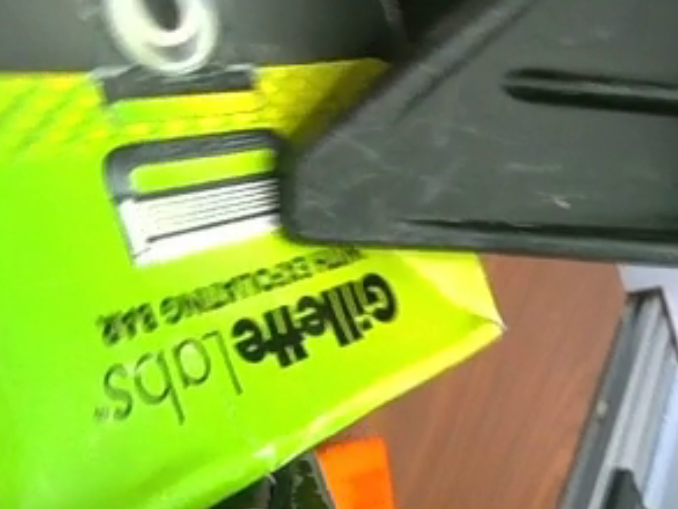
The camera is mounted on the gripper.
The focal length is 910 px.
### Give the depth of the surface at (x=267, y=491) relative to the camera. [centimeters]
11.3 cm.

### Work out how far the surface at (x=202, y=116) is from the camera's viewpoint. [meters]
0.115 m.

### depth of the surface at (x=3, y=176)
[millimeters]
95 mm.

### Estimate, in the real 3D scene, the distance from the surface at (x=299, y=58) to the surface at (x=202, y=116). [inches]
0.8 in.

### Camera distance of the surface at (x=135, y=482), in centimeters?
9.4 cm.

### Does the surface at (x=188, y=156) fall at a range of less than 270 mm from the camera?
Yes.

